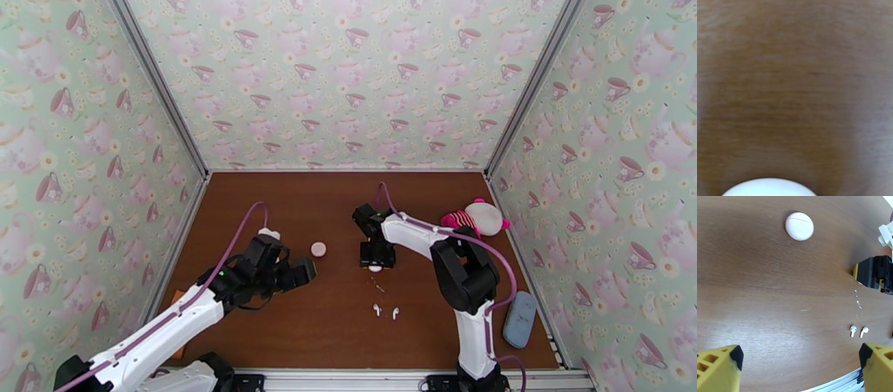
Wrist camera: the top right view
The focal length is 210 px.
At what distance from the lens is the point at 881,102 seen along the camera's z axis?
0.241ft

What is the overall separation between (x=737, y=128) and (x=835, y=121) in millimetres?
35

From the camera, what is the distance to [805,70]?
6.6 centimetres

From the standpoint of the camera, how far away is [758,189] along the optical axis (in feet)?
0.213

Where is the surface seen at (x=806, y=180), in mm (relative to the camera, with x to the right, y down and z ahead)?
(5, 34, 81)

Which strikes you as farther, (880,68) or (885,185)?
(885,185)

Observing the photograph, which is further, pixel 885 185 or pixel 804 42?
pixel 885 185

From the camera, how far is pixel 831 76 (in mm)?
68

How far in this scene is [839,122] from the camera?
7.4 centimetres

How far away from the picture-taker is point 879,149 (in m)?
0.081

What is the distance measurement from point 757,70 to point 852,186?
0.066 metres

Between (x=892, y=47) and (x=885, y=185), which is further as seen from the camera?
(x=885, y=185)

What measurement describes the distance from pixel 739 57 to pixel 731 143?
3.1 centimetres

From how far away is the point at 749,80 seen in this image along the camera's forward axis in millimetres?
65

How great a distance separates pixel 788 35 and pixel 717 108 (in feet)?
0.112

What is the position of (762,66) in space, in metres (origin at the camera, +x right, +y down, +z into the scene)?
(-0.010, -0.010, 0.064)

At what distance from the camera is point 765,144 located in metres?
0.074

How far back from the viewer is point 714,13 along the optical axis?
0.057 m

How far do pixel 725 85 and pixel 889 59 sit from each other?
59mm

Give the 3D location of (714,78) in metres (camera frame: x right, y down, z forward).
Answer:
(-0.026, -0.007, 0.064)

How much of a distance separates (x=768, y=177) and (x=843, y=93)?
0.145 feet
